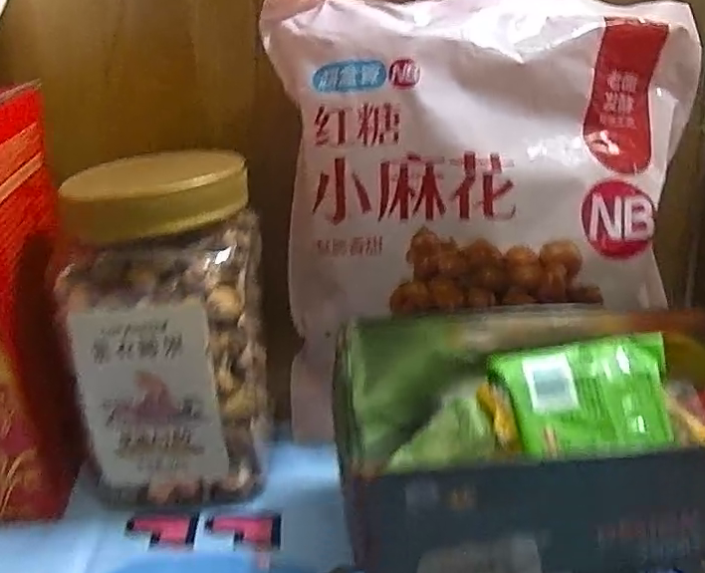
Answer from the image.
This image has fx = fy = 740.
> Is the spot at (428, 198) less than 100 millimetres away from where the picture was taken? True or false?
false
> I'd like the distance from the camera to the spot at (593, 151). In millimeters, please. Number only.
362
> What's the as-the-crow-flies distance from the spot at (20, 475) to the spot at (428, 198) (millimeters)? Number only.
237
> I'd like the distance from the camera to the spot at (177, 476). In millimeters, please. Number only.
334
